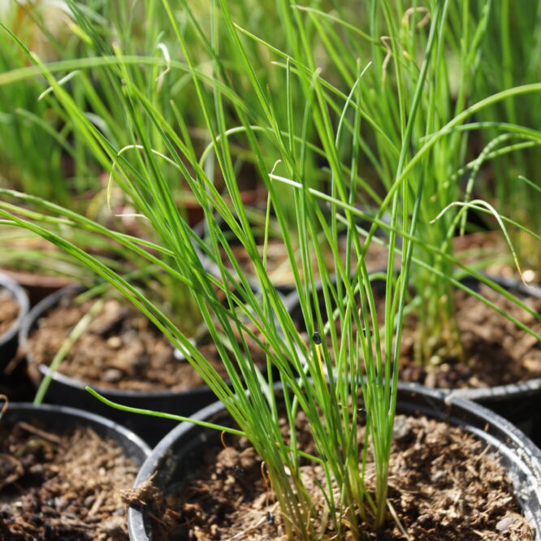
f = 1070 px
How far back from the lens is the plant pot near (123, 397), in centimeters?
39.1 cm

